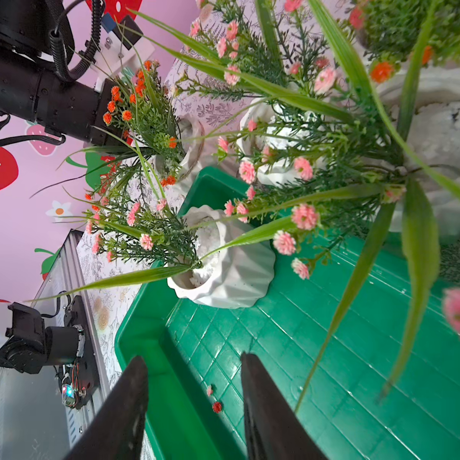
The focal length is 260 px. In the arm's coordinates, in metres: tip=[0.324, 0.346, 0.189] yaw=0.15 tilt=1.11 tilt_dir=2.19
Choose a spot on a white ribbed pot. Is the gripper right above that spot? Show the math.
White ribbed pot: at (240, 278)
Where the gripper would land: (336, 368)
Error right in the image ≈ -0.051 m
Error up in the image ≈ 0.067 m
Image right, in the arm's axes = (cos(yaw), sin(yaw)) = (cos(0.15), sin(0.15)) = (0.989, 0.149)
Image up, in the arm's axes = (-sin(yaw), cos(yaw)) = (-0.149, 0.989)
Move = error right · image right + error up · image up = -0.051 · (0.989, 0.149) + 0.067 · (-0.149, 0.989) = (-0.060, 0.059) m
Goal = tip + move = (0.324, 0.346) + (-0.060, 0.059) = (0.264, 0.405) m
Distance to move = √((-0.060)² + 0.059²) = 0.084 m
Lined up (within 0.02 m)? 0.084 ≥ 0.02, so no
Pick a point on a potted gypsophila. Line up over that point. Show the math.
Potted gypsophila: at (345, 192)
Where the gripper would land: (336, 368)
Error right in the image ≈ 0.056 m
Error up in the image ≈ 0.074 m
Image right, in the arm's axes = (cos(yaw), sin(yaw)) = (cos(0.15), sin(0.15)) = (0.989, 0.149)
Image up, in the arm's axes = (-sin(yaw), cos(yaw)) = (-0.149, 0.989)
Move = error right · image right + error up · image up = 0.056 · (0.989, 0.149) + 0.074 · (-0.149, 0.989) = (0.044, 0.082) m
Goal = tip + move = (0.324, 0.346) + (0.044, 0.082) = (0.368, 0.428) m
Distance to move = √(0.044² + 0.082²) = 0.093 m
Lined up already (within 0.02 m)? 0.093 ≥ 0.02, so no
